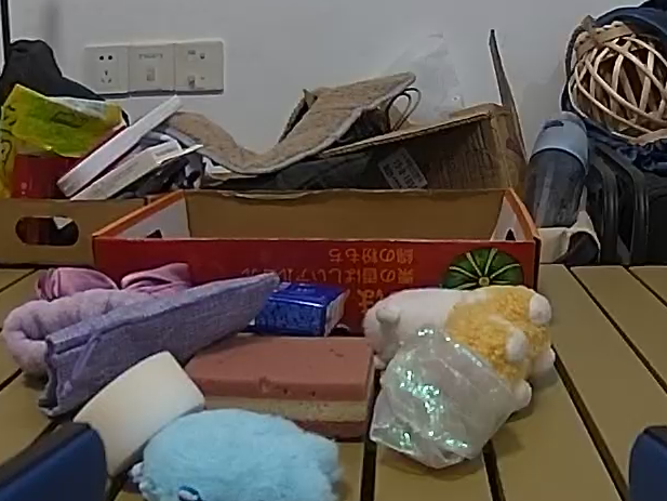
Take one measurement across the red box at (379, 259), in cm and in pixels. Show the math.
Physical size ~ 32.2 cm
Endpoints: (95, 261), (536, 259)
Size in the image = sqrt((536 - 95)**2 + (261 - 259)**2) = 441 px
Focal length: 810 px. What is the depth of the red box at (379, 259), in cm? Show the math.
Depth = focal length * physical size / size in the image = 810 * 32.2 / 441 = 59.1 cm
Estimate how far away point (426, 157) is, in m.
0.965
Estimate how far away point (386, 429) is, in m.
0.374
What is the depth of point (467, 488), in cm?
35.9
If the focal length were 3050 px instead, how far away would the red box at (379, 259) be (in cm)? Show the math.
Depth = focal length * physical size / size in the image = 3050 * 32.2 / 441 = 222.7 cm
